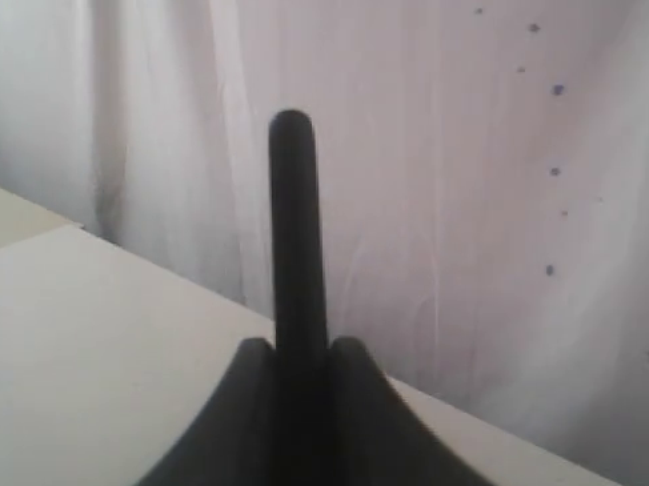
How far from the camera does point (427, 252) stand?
80.6 centimetres

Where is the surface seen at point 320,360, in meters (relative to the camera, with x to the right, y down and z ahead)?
(-0.001, 0.019, 0.109)

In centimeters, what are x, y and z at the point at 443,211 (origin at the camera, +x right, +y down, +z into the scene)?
(13.7, -3.7, 76.9)

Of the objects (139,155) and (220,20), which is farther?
(139,155)

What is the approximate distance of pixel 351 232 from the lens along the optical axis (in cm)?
88.4

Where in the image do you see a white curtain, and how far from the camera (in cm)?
(464, 123), 70.8 cm

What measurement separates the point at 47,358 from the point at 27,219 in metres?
0.556

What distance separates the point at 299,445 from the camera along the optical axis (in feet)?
0.342

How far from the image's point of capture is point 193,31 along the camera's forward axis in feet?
3.199

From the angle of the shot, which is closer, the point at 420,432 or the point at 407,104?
the point at 420,432

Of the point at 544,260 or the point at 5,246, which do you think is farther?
the point at 5,246

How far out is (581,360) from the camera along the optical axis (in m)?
0.705

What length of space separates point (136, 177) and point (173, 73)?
27.8 cm

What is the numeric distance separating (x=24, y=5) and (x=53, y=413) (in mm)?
997

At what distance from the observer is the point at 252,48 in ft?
2.942

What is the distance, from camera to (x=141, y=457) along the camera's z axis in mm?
672

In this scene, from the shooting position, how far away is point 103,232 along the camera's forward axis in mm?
1432

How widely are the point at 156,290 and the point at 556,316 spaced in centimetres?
57.5
